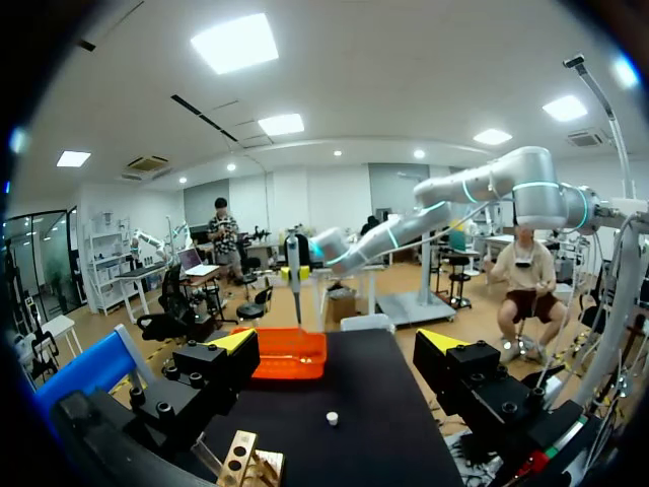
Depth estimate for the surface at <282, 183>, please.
Around 500.4 cm.
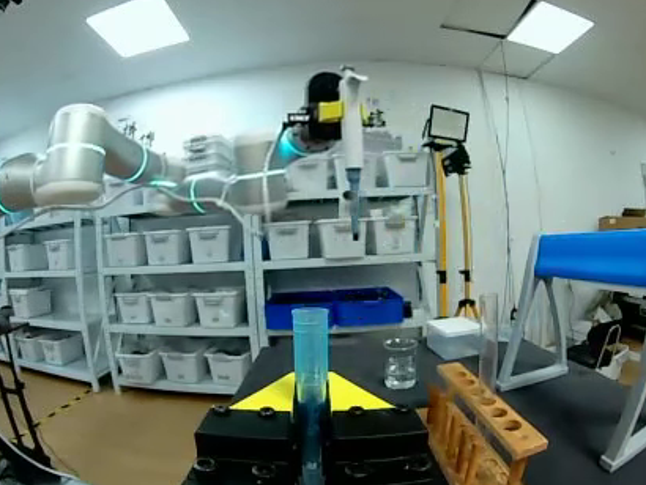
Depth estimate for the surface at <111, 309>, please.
Around 231.3 cm.
